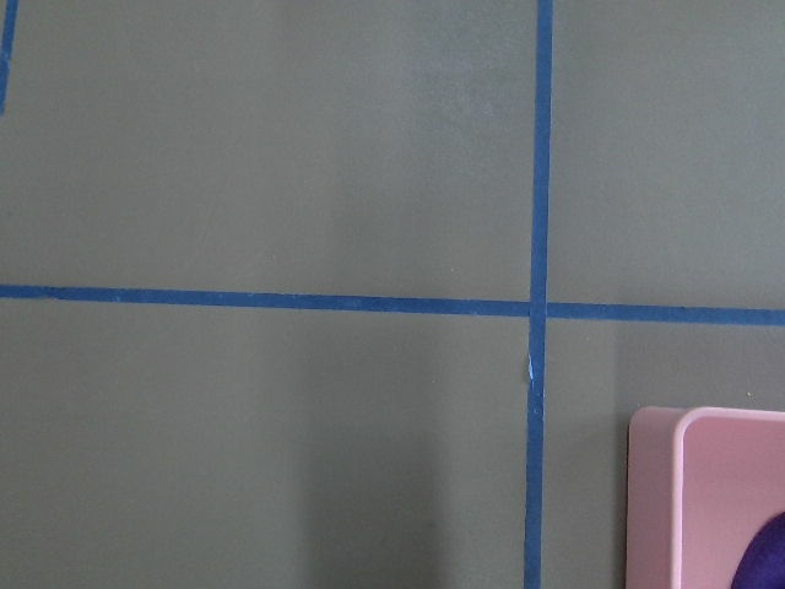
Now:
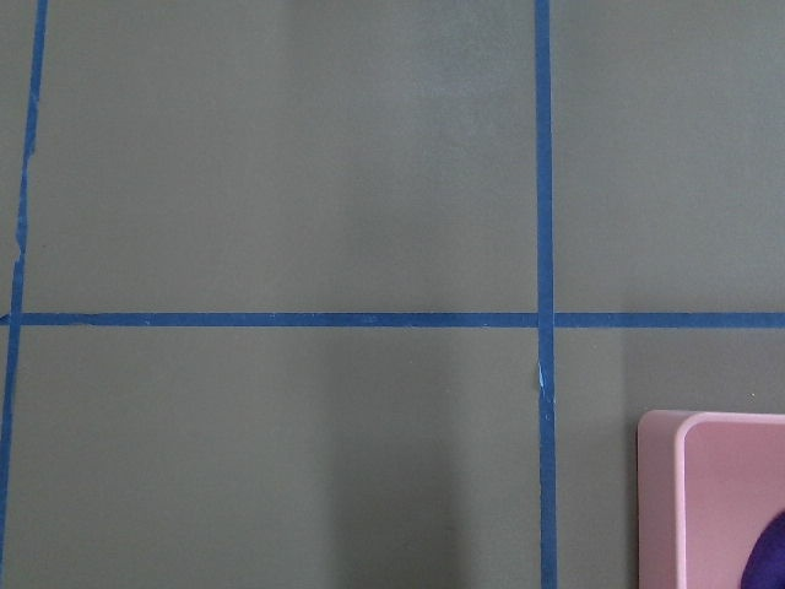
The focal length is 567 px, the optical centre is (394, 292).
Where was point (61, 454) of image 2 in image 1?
[20, 435]
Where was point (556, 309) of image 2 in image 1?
[548, 299]
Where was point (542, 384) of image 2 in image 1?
[532, 376]
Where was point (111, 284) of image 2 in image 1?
[80, 256]
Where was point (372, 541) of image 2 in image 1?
[347, 536]
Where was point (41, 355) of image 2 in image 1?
[2, 329]
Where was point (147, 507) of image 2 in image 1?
[110, 494]
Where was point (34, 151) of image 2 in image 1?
[4, 113]
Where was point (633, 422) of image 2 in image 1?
[625, 419]
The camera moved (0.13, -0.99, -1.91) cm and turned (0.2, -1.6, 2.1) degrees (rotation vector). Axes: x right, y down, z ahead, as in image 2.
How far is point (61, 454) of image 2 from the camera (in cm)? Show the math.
Match in image 1: (20, 435)
Lens distortion: small
Corrected for the turn = (20, 435) rotated by (-0.2, 1.6, -2.1) degrees = (47, 448)
Parallax in x = 47 - 61 = -14 px
Pixels from centre = 47 - 394 = -347 px
Depth = (focal length * move right - pixels from centre * move ahead) / parallax = (567 * 0.13 - (-347) * (-1.91)) / (-14) = (73.71 - 662.77) / (-14) = -589.06 / (-14) = 42.1 cm
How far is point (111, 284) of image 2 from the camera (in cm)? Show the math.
Match in image 1: (80, 256)
Lens distortion: small
Corrected for the turn = (80, 256) rotated by (-0.2, 1.6, -2.1) degrees = (99, 270)
Parallax in y = 270 - 284 = -14 px
Pixels from centre = 270 - 292 = -22 px
Depth = (focal length * move down - pixels from centre * move ahead) / parallax = (567 * (-0.99) - (-22) * (-1.91)) / (-14) = (-561.33 - 42.02) / (-14) = -603.35 / (-14) = 43.1 cm
